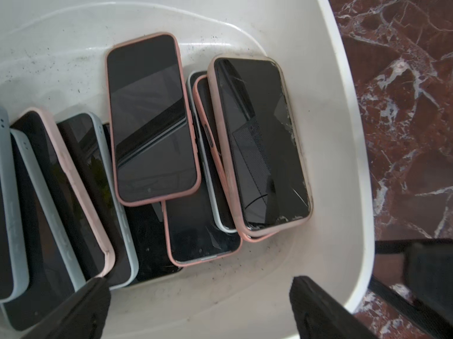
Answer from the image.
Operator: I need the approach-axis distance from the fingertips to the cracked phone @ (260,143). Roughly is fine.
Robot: Approx. 111mm.
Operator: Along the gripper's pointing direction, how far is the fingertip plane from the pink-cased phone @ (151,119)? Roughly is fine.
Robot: The pink-cased phone @ (151,119): 116mm.
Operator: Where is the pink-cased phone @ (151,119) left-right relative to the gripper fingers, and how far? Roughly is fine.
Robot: Approximately 42mm left.
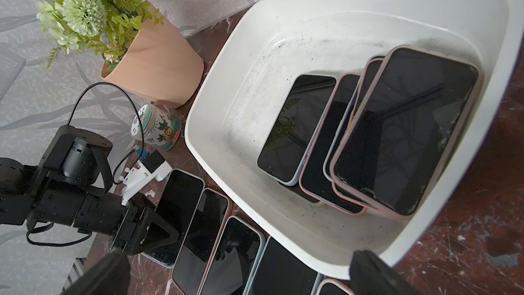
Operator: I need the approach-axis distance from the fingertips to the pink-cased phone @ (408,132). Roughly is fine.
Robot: Approx. 135mm.
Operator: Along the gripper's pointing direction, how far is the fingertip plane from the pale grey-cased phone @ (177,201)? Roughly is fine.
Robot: The pale grey-cased phone @ (177,201): 292mm.
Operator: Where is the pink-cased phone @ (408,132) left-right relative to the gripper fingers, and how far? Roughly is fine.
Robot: Approximately 159mm right.
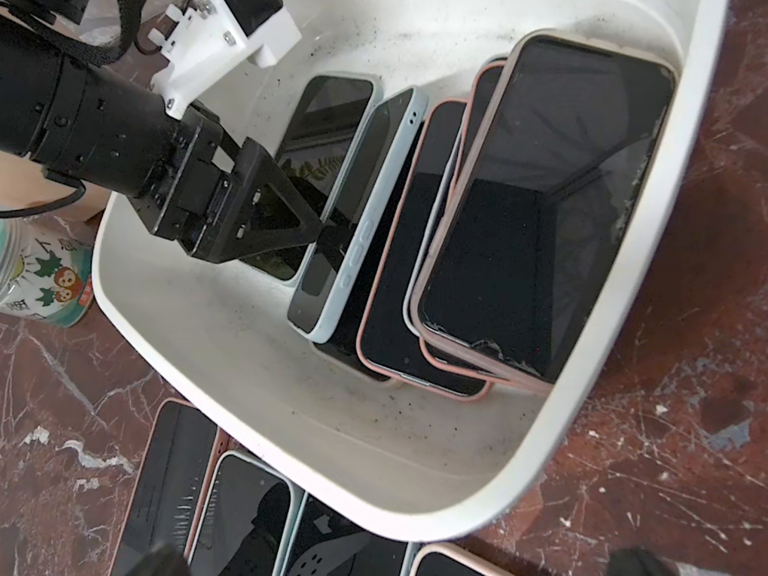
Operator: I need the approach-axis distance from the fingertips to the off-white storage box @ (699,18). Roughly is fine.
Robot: Approx. 133mm.
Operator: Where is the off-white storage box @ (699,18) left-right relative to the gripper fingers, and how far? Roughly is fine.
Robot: Approximately 104mm right.
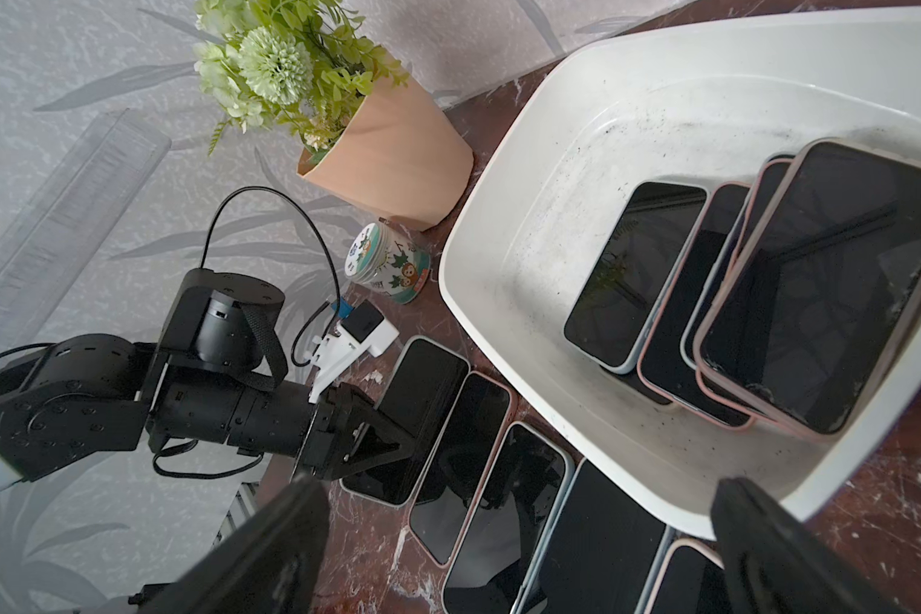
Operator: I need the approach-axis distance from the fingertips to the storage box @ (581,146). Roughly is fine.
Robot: Approx. 406mm.
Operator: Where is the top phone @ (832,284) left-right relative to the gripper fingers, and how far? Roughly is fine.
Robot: Approximately 170mm right.
